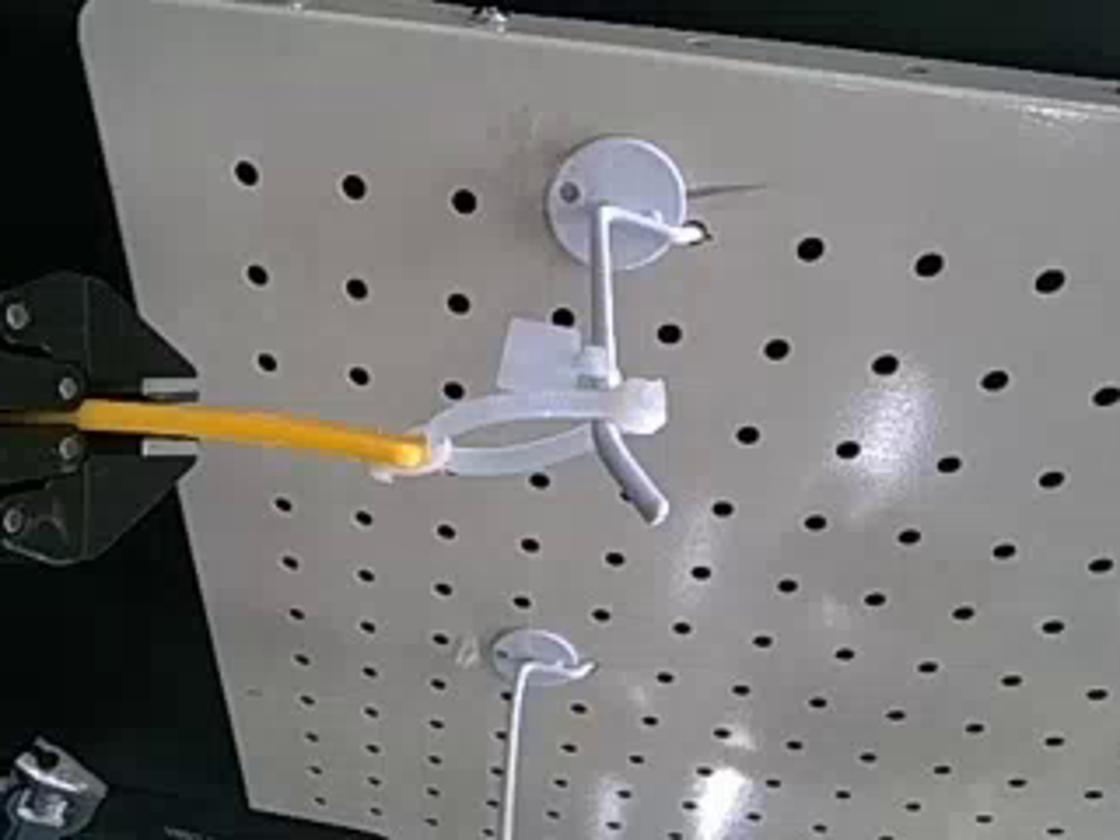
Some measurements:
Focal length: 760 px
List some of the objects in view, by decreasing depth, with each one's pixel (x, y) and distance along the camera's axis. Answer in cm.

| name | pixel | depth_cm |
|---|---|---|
| silver metal part | [530, 656] | 28.7 |
| silver metal part | [57, 796] | 22.9 |
| silver metal part | [624, 173] | 17.9 |
| white metal hook | [628, 474] | 11.0 |

